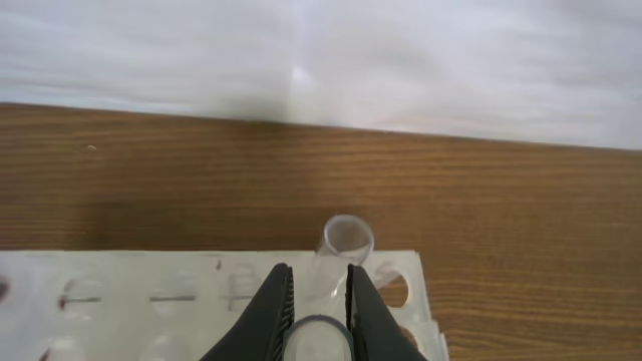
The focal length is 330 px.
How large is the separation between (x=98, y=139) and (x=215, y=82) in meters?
0.10

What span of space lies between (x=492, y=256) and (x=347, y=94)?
17.0 centimetres

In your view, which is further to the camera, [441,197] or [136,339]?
[441,197]

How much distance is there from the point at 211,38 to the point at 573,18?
23.5cm

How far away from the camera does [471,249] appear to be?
25.6 centimetres

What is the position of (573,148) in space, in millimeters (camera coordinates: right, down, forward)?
(260, -36, 333)

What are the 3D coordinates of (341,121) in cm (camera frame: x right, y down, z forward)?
(1.9, -5.4, 28.6)

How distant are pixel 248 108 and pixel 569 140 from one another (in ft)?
1.03

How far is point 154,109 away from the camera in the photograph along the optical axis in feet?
0.86

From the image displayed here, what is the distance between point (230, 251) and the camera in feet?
0.73

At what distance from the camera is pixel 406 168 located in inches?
11.14

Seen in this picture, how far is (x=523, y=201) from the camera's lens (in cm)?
28.8

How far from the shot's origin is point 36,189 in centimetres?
22.1

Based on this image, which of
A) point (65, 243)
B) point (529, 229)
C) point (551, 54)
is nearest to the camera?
point (65, 243)

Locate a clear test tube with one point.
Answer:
(348,239)

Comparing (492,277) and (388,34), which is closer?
(388,34)

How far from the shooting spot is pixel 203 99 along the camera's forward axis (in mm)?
256

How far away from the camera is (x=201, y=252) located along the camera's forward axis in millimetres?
197
